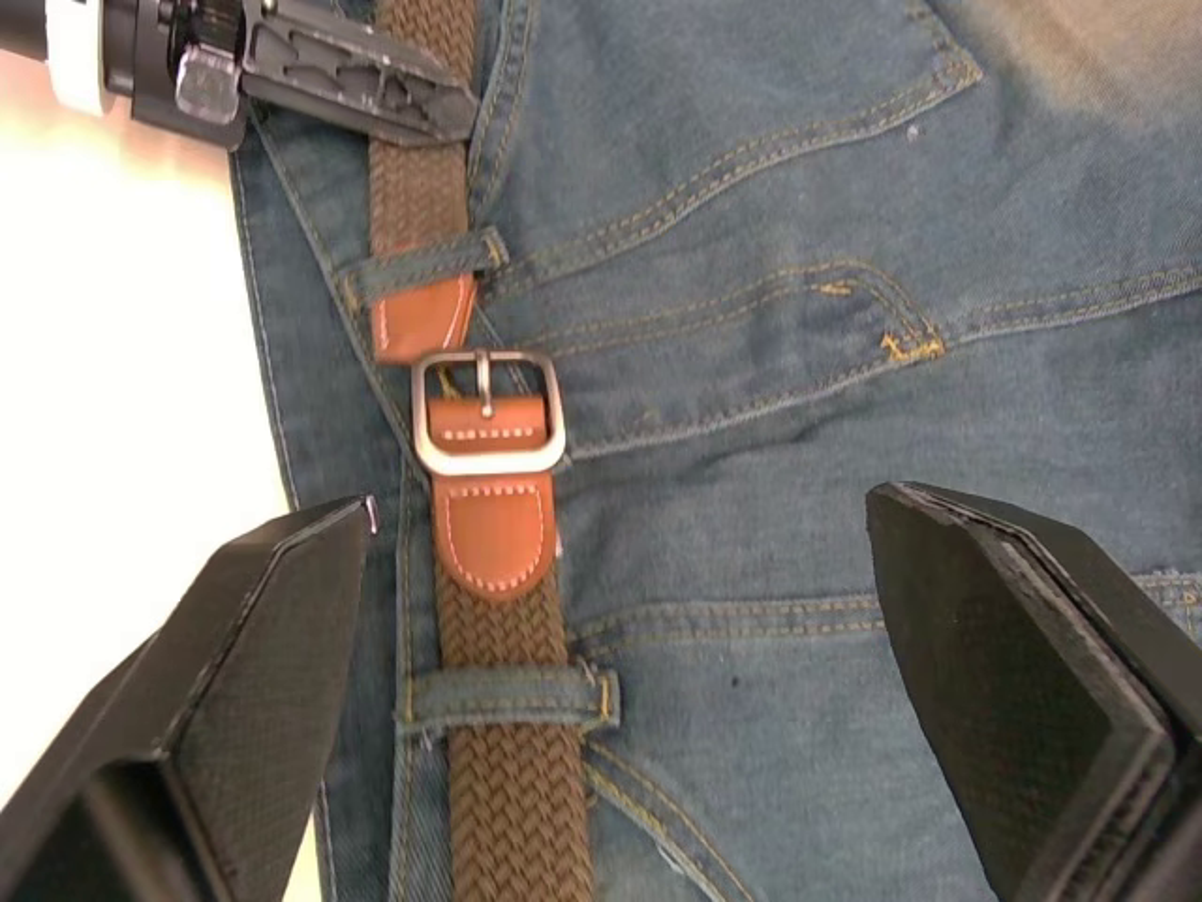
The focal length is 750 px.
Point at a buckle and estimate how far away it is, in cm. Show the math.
Position in the image: (539, 459)
Endpoints: (414, 416), (562, 408)
Size in pixels = √((562 - 414)² + (416 - 408)²) = 148 px
Real size ≈ 3.9 cm
Depth = focal length × real size / size in pixels = 750 × 3.9 / 148 = 19.8 cm
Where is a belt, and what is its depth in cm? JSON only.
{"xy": [491, 450], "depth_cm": 19.3}
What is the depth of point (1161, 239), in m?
0.252
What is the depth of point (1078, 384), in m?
0.236
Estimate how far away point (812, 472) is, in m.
0.227
